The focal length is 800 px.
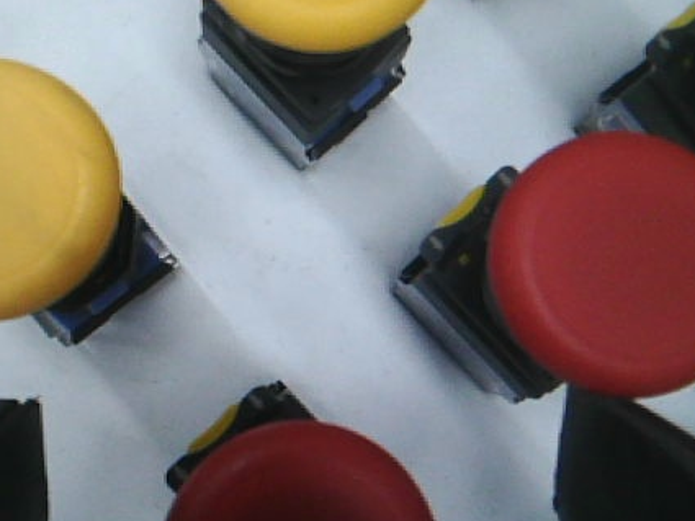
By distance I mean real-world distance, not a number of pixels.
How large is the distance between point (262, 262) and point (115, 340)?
38 millimetres

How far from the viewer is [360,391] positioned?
0.184 metres

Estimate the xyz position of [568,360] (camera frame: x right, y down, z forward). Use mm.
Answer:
(31, 14, 113)

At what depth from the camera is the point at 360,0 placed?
116 mm

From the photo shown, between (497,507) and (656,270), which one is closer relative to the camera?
(656,270)

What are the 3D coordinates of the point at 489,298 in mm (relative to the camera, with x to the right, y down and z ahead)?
(24, 6, 139)

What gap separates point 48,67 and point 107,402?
7.9 centimetres

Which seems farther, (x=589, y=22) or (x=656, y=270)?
(x=589, y=22)

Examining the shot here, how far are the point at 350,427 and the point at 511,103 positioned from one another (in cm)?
8.6

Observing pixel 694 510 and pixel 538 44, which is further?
pixel 538 44

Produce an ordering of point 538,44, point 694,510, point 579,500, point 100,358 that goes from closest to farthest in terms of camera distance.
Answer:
1. point 694,510
2. point 579,500
3. point 100,358
4. point 538,44

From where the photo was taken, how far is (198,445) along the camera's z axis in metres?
0.152

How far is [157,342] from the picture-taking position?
181 millimetres

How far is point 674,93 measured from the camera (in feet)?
0.527

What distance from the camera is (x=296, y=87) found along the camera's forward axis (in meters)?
0.151

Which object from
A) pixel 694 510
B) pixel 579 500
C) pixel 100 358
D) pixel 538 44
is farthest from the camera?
pixel 538 44

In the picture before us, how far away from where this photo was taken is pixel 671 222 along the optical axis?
0.117 m

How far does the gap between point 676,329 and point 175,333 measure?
10.8cm

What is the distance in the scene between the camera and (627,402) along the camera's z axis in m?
0.109

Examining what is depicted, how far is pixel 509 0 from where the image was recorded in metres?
0.200

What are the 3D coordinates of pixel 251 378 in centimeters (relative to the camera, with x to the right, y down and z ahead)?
(-2.2, 2.7, 18.2)

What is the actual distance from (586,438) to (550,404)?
7.9cm

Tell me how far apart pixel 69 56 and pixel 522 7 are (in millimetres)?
110
